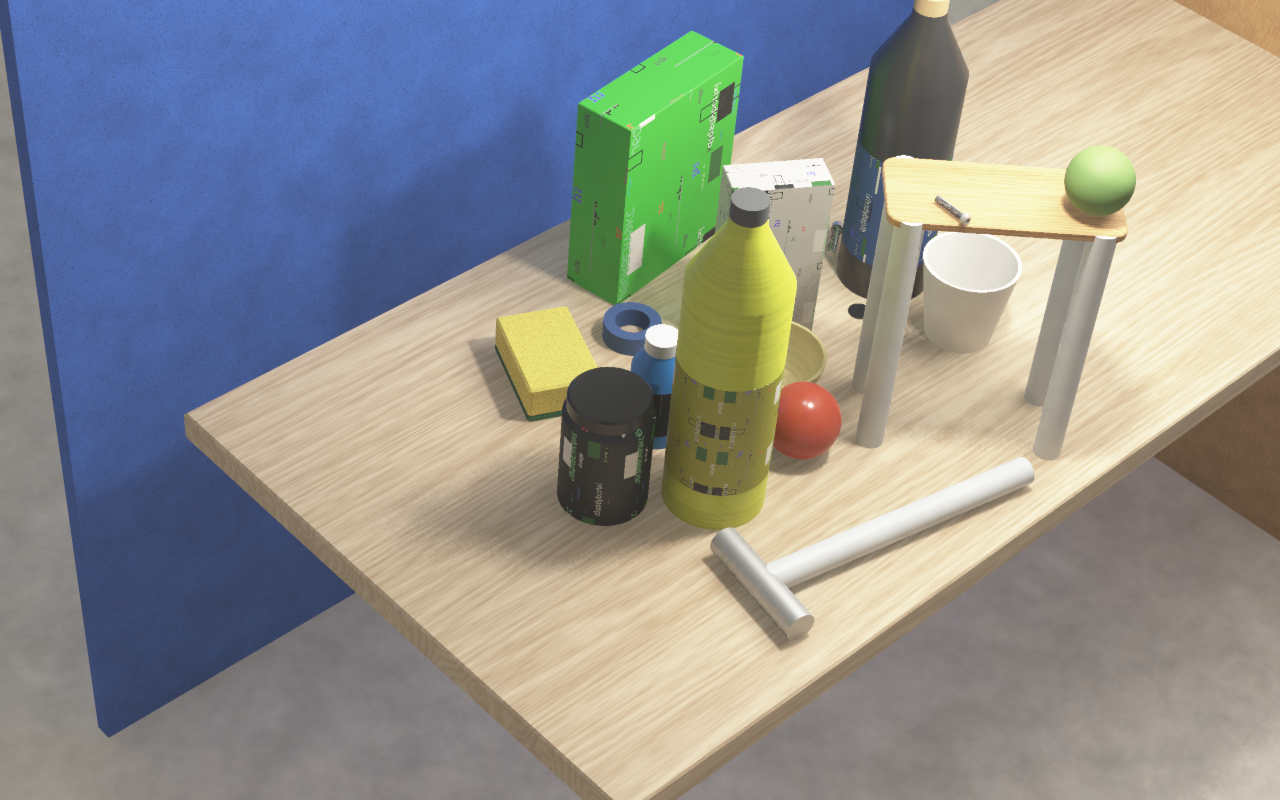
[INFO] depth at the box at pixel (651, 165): 2.0 m
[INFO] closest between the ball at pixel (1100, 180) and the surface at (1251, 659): the ball at pixel (1100, 180)
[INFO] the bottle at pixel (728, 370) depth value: 1.8 m
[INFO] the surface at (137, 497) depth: 2.3 m
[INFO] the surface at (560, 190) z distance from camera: 2.5 m
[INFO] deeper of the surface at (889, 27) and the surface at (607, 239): the surface at (889, 27)
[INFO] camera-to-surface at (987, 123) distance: 2.3 m
